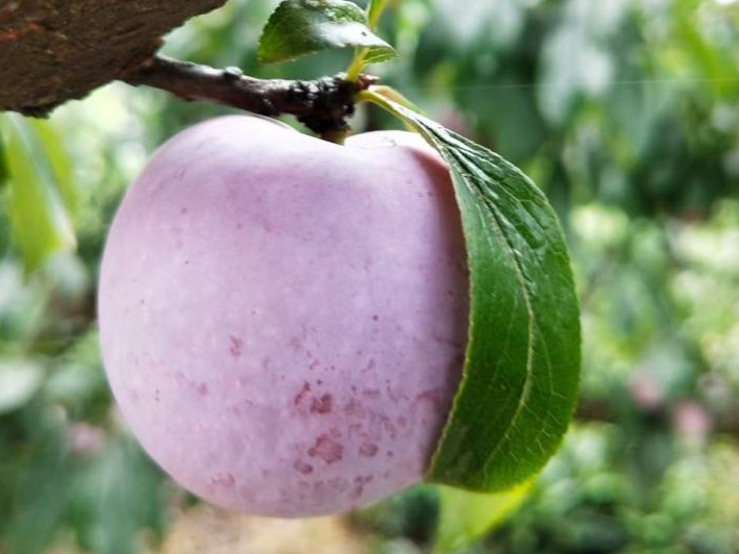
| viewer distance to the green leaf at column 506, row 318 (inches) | 7 |
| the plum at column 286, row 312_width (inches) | 2 |
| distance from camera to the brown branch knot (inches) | 8 |
